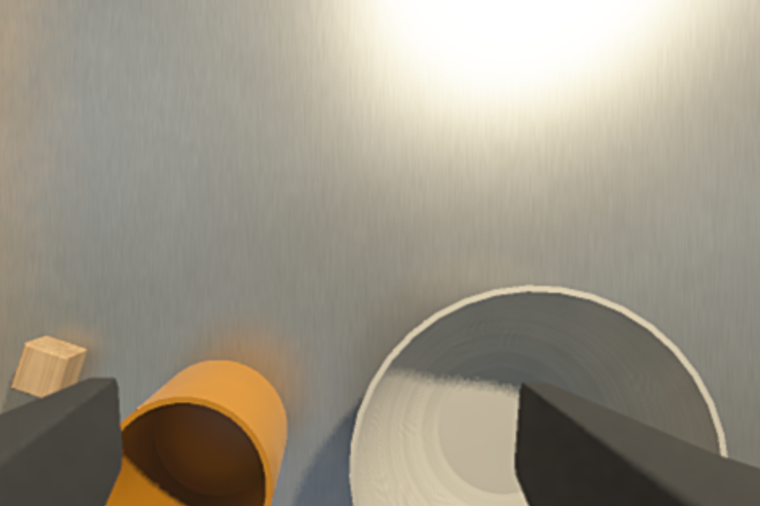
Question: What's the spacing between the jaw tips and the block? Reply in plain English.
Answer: approx 306 millimeters

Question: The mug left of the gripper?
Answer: yes

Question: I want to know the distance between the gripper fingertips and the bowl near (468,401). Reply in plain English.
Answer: roughly 295 millimeters

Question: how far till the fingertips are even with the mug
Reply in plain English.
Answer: Approx. 250 millimeters.

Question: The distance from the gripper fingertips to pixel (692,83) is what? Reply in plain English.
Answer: Close to 381 millimeters.

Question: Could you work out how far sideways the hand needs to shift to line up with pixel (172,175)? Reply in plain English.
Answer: 96 millimeters to the left.

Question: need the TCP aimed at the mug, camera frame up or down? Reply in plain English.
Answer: Go down to aim at the mug.

